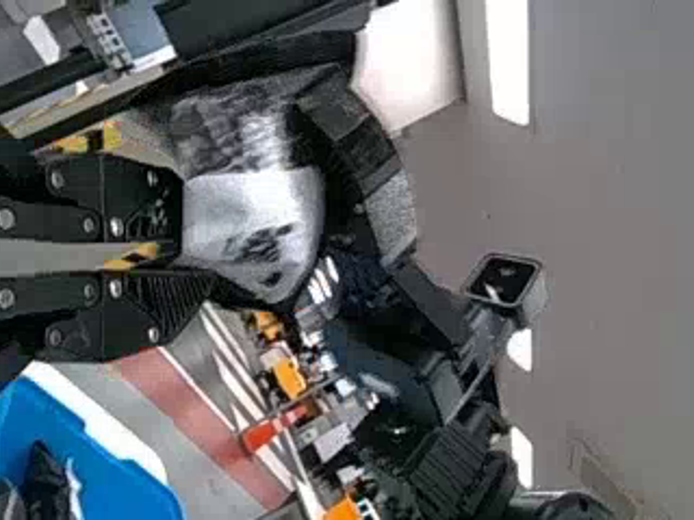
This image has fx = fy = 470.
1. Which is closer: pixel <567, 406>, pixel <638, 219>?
Pixel <638, 219> is closest.
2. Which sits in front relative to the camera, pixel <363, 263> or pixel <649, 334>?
Going with pixel <363, 263>.
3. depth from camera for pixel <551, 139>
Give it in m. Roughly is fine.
Looks like 2.4 m.
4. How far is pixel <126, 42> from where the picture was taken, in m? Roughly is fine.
Maybe 10.8 m.
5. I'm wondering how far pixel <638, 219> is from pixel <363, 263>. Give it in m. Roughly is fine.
Around 2.3 m, point to point.
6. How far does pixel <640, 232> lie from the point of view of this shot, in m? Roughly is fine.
It's 2.1 m away.
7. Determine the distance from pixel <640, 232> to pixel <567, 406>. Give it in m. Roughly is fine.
About 2.0 m apart.
